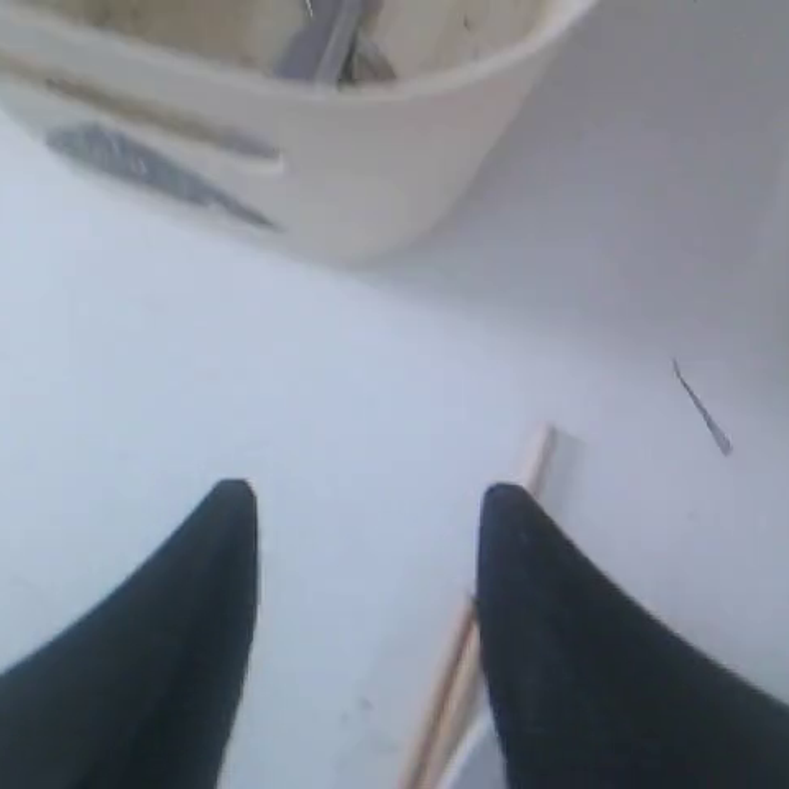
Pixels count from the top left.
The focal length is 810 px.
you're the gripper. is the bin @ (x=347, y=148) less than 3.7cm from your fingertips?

no

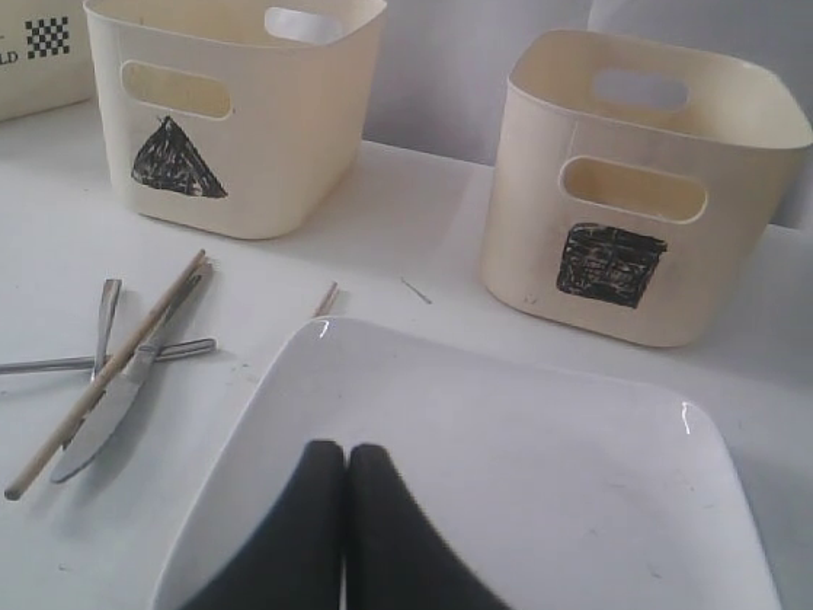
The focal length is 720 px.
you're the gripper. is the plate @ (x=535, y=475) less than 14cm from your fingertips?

no

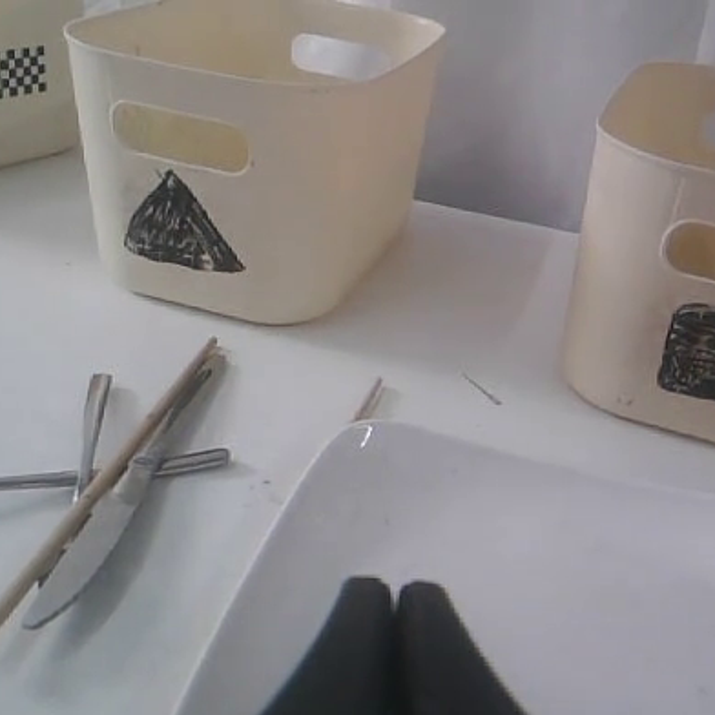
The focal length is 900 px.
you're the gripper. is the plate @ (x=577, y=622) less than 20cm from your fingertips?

no

